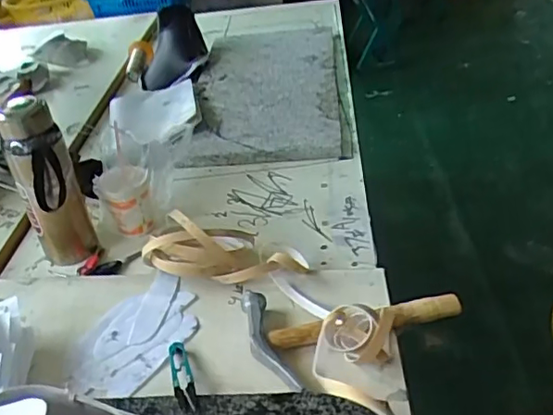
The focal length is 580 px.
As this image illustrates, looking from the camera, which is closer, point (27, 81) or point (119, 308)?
point (119, 308)

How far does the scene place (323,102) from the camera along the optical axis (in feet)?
3.559

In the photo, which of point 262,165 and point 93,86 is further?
point 93,86

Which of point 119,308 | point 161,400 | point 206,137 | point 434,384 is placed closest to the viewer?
point 161,400

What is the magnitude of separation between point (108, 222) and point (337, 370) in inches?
16.28

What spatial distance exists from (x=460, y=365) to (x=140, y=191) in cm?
109.6

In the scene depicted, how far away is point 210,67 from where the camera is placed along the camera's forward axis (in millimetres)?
1287

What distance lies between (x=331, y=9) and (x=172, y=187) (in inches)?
32.10

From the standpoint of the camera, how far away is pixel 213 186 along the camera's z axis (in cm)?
94.3

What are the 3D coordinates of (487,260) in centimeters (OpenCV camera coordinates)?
(62.0, 15.7, 174.1)

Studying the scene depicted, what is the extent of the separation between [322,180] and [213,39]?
0.584 metres

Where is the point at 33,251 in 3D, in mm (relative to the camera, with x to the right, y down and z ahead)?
(-359, 65, 838)

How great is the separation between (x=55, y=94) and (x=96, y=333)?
2.394 feet

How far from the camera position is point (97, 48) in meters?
1.412

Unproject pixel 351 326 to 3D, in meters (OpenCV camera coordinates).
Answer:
(0.078, 0.124, 0.608)

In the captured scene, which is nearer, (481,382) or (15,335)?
(15,335)

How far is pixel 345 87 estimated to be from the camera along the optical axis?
122.2 centimetres

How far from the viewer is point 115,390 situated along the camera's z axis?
60.2 cm

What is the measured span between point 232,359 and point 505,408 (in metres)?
1.200

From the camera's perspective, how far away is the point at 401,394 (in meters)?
0.581

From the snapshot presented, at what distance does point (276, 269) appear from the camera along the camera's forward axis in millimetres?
709

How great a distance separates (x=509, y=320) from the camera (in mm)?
1581

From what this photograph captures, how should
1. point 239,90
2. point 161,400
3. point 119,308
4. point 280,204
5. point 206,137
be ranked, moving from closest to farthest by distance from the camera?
point 161,400, point 119,308, point 280,204, point 206,137, point 239,90
